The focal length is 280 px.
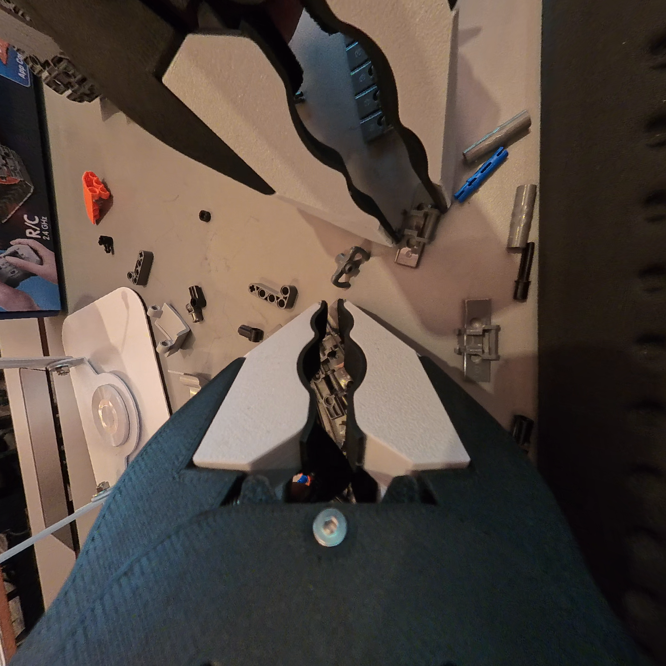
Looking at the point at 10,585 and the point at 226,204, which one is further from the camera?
the point at 10,585

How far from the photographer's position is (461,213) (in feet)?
0.418

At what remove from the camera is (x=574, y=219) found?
9.7 cm

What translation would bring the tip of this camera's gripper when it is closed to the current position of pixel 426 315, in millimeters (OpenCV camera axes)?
(46, 7, -12)

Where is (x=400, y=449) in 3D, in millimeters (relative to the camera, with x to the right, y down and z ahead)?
(16, 27, 66)

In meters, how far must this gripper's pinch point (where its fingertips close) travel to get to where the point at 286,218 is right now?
0.064

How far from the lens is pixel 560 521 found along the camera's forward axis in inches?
2.10

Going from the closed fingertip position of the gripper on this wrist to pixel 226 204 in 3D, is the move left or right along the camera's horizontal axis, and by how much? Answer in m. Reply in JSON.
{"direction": "left", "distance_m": 0.073}

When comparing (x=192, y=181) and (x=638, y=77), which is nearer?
(x=638, y=77)

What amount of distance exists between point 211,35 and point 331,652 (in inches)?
4.88

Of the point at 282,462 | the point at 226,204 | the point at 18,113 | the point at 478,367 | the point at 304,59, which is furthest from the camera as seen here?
the point at 18,113

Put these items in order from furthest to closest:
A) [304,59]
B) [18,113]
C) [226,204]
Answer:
[18,113] > [226,204] > [304,59]

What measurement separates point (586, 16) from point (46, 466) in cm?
64.7

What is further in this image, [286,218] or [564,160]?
[286,218]

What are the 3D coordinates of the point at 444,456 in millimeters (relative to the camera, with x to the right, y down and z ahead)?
(26, 29, 65)

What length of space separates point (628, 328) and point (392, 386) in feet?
0.266

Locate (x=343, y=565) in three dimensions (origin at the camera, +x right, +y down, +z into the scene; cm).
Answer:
(0.2, 3.7, 4.5)

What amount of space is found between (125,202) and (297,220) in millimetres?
181

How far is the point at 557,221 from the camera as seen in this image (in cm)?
10.2

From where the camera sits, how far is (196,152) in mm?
87

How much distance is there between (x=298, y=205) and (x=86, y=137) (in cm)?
29.3

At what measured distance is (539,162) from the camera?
11.3 centimetres

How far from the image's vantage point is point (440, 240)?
133mm

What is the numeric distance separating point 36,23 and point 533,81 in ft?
0.518

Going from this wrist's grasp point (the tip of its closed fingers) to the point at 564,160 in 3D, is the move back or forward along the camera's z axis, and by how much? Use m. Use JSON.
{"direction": "back", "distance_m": 0.053}

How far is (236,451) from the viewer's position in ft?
0.215

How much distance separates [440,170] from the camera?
104 mm
